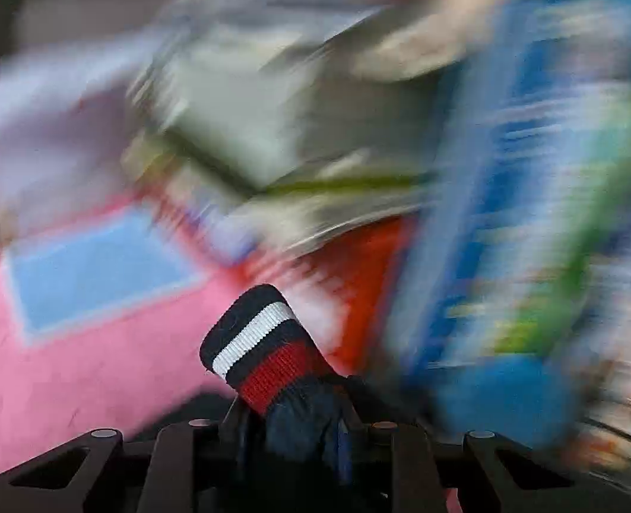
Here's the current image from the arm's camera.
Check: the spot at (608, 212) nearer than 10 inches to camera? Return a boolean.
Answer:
true
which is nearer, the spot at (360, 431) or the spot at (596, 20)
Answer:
the spot at (360, 431)
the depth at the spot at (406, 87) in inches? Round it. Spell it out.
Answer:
ten inches
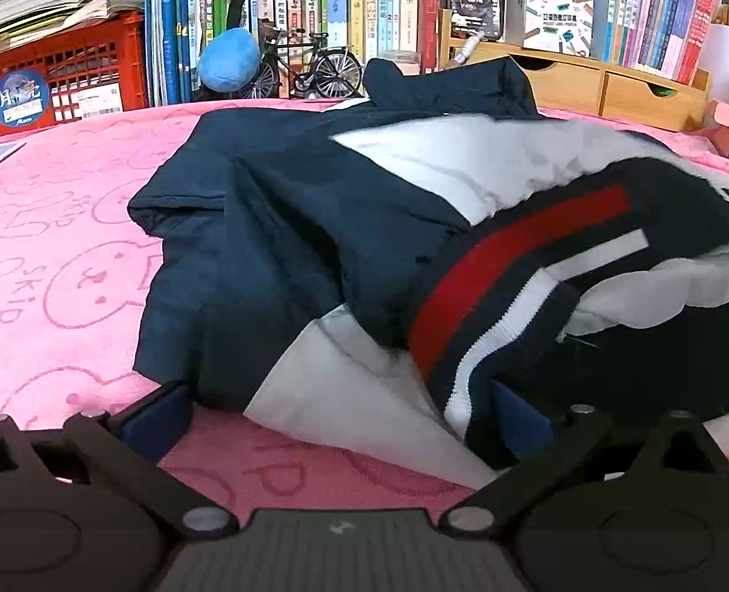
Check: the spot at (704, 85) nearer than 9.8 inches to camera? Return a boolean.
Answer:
false
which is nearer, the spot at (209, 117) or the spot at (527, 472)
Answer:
the spot at (527, 472)
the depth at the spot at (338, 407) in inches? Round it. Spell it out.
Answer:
five inches
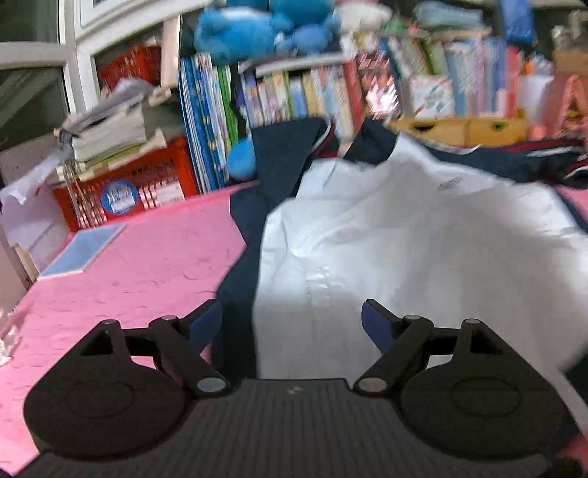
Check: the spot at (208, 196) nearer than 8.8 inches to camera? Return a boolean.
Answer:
false
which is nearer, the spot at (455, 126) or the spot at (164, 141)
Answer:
the spot at (164, 141)
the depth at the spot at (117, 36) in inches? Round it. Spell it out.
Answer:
nineteen inches
